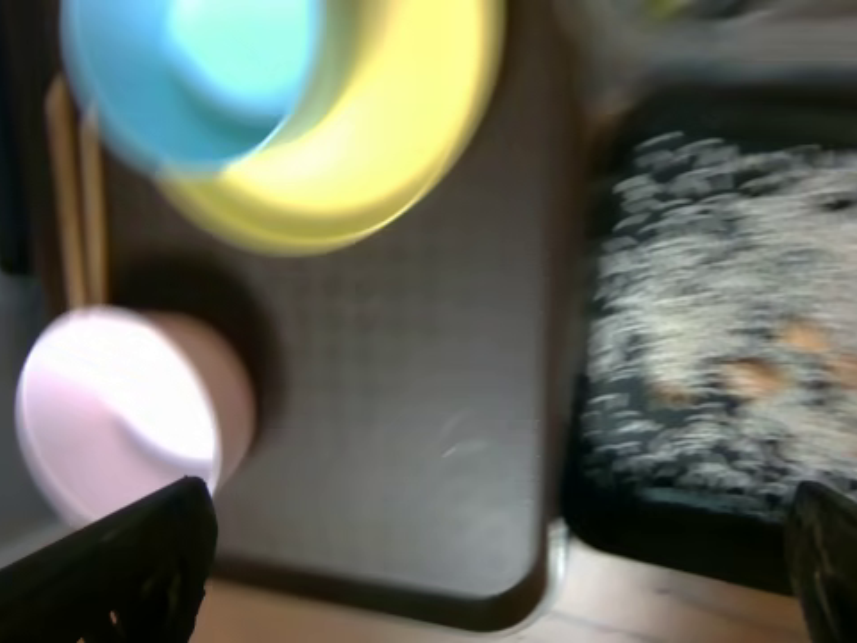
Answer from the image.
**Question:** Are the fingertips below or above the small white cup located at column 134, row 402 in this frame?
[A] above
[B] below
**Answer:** B

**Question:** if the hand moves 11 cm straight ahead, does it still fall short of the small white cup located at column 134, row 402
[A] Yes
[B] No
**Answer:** A

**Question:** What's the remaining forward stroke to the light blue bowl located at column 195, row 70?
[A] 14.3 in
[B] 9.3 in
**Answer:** B

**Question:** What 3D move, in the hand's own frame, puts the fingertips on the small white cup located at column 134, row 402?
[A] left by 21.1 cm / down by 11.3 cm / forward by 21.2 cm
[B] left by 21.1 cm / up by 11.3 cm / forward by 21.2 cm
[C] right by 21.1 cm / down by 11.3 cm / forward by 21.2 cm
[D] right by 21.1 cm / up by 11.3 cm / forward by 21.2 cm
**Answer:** A

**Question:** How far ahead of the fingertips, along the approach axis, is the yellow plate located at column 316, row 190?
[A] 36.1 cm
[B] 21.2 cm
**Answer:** B

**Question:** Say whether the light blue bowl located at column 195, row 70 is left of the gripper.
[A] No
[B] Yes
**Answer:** B

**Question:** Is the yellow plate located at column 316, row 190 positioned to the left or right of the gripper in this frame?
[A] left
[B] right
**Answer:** A

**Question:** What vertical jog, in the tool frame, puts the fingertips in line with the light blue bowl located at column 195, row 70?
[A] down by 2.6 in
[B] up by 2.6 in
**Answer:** B

